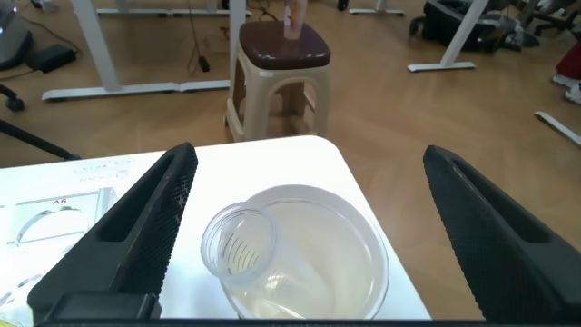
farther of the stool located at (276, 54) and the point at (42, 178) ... the stool located at (276, 54)
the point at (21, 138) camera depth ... 0.922 m
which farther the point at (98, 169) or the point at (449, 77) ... the point at (449, 77)
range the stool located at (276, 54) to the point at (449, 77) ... 1.558 m
